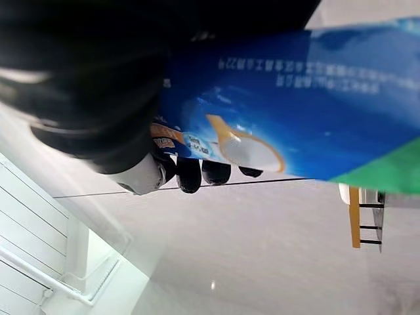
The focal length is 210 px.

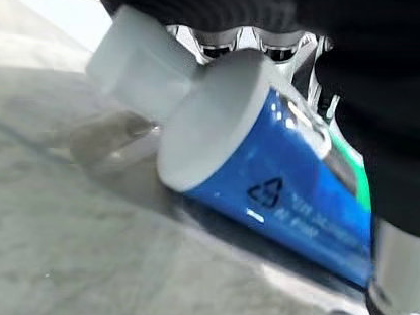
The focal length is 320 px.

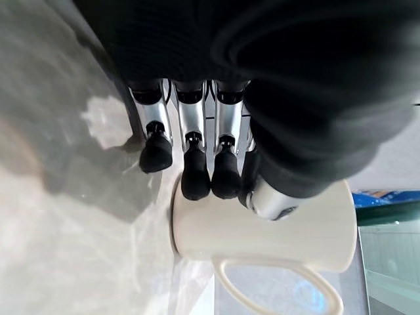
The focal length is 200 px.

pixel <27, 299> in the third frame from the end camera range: 1.59 meters
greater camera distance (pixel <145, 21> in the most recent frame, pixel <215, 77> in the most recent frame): pixel <215, 77> in the most recent frame
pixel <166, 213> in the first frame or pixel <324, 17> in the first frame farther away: pixel <166, 213> in the first frame
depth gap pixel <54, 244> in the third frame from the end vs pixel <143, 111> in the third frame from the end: 1.75 meters
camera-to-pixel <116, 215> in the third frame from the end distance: 0.97 meters
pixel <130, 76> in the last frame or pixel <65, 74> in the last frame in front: pixel <65, 74> in the last frame
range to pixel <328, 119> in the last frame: 0.05 meters
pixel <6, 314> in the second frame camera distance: 0.06 meters
